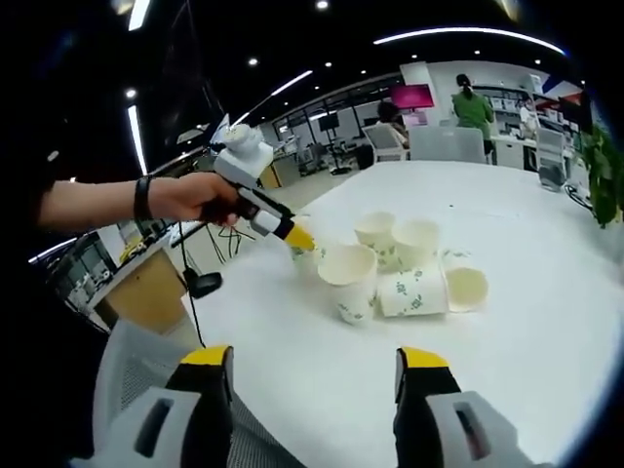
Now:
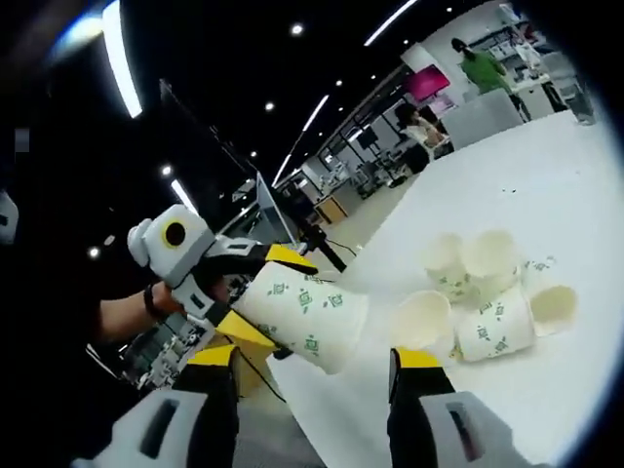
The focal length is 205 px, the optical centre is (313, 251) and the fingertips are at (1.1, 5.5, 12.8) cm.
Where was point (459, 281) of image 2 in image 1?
[384, 250]
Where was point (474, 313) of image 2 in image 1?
[394, 274]
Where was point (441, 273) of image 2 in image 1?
[370, 237]
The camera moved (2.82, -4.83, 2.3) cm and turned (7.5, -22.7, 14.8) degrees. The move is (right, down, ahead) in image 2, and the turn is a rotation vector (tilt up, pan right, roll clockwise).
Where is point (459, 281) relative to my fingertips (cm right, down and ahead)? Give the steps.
In image 1: (384, 250)
Lens distortion: too large to triangulate
Depth by eye ~ 22.4 cm
Right of the camera ~ 19.9 cm
Down from the camera ~ 4.1 cm
Offset = (right, down, depth) - fingertips = (19.9, 4.1, 22.4) - (1.1, 5.5, 12.8) = (18.8, -1.4, 9.6) cm
Is that point where the fingertips would close? no
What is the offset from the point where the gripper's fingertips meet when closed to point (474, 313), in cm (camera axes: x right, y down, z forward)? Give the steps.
In image 1: (394, 274)
Lens distortion: too large to triangulate
Depth by eye ~ 16.1 cm
Right of the camera ~ 17.2 cm
Down from the camera ~ 6.7 cm
Offset = (right, down, depth) - fingertips = (17.2, 6.7, 16.1) - (1.1, 5.5, 12.8) = (16.1, 1.2, 3.3) cm
Is that point where the fingertips would close? no
